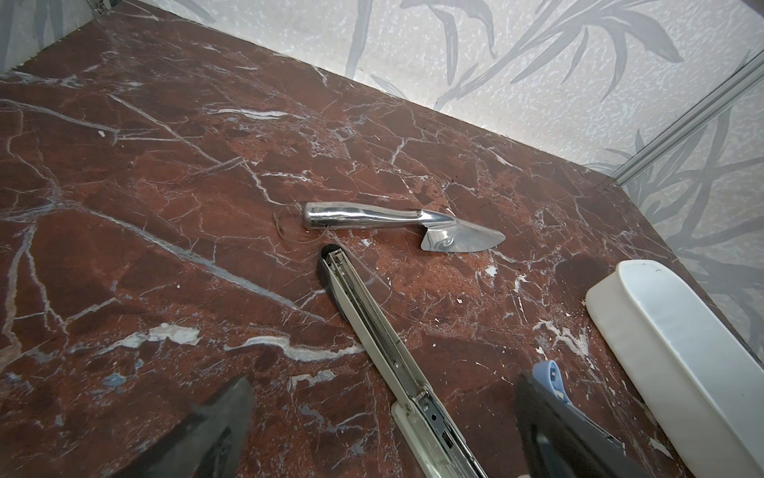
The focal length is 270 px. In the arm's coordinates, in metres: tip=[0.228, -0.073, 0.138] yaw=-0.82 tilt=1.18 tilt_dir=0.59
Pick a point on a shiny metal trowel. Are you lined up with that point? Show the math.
Shiny metal trowel: pixel (452, 234)
Going straight down, the gripper lands at: (310, 434)
Offset right in the image ≈ 0.144 m
Offset up in the image ≈ 0.197 m
Image right, in the arm's axes = (cos(yaw), sin(yaw)) = (cos(-0.82), sin(-0.82)) = (0.682, -0.731)
Image up, in the arm's axes = (-sin(yaw), cos(yaw)) = (0.731, 0.682)
Move = offset right · image right + offset up · image up = 0.144 · (0.682, -0.731) + 0.197 · (0.731, 0.682) = (0.242, 0.029) m
New position = tip + move = (0.228, -0.073) + (0.242, 0.029) = (0.470, -0.044) m
Distance to move = √(0.242² + 0.029²) = 0.244 m
Lined up (within 0.02 m)? 0.244 ≥ 0.02, so no
